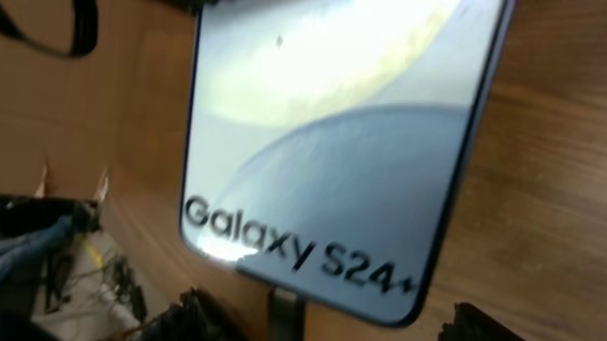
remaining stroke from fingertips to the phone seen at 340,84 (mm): 14
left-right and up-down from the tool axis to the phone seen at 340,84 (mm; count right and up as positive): [2, 60]
